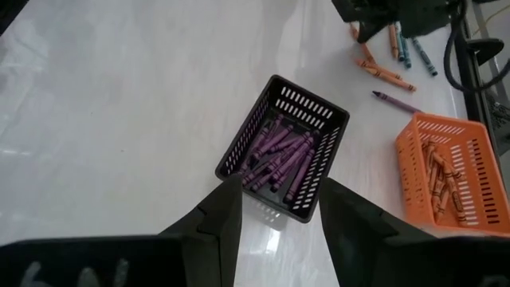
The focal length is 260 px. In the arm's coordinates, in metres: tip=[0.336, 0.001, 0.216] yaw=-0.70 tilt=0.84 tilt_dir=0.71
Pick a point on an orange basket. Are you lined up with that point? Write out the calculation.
Orange basket: at (459, 135)
Going straight down, the gripper lands at: (231, 243)
Error right in the image ≈ 0.323 m
Error up in the image ≈ 0.150 m
Image right, in the arm's axes = (cos(yaw), sin(yaw)) = (cos(-0.70), sin(-0.70)) = (0.765, -0.644)
Image up, in the arm's axes = (-sin(yaw), cos(yaw)) = (0.644, 0.765)
Move = error right × image right + error up × image up = 0.323 × (0.765, -0.644) + 0.150 × (0.644, 0.765) = (0.344, -0.093) m
New position = tip + move = (0.336, 0.001) + (0.344, -0.093) = (0.680, -0.092) m
Distance to move = √(0.344² + (-0.093)²) = 0.356 m
Lined up (within 0.02 m)? 0.356 ≥ 0.02, so no
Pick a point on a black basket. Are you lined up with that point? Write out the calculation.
Black basket: at (311, 112)
Going straight down, the gripper lands at: (231, 243)
Error right in the image ≈ 0.099 m
Error up in the image ≈ 0.168 m
Image right, in the arm's axes = (cos(yaw), sin(yaw)) = (cos(-0.70), sin(-0.70)) = (0.765, -0.644)
Image up, in the arm's axes = (-sin(yaw), cos(yaw)) = (0.644, 0.765)
Move = error right × image right + error up × image up = 0.099 × (0.765, -0.644) + 0.168 × (0.644, 0.765) = (0.184, 0.065) m
New position = tip + move = (0.336, 0.001) + (0.184, 0.065) = (0.520, 0.066) m
Distance to move = √(0.184² + 0.065²) = 0.195 m
Lined up (within 0.02 m)? 0.195 ≥ 0.02, so no
